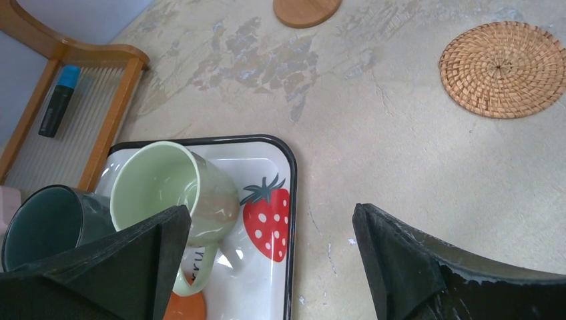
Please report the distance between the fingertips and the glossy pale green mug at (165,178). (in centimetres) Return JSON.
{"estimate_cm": 17.2}
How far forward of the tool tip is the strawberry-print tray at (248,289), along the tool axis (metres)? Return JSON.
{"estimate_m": 0.013}
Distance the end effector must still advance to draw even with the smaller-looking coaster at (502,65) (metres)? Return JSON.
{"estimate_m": 0.173}
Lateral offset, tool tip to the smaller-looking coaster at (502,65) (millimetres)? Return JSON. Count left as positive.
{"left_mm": -216}
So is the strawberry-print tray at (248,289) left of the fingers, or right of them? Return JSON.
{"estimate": "left"}
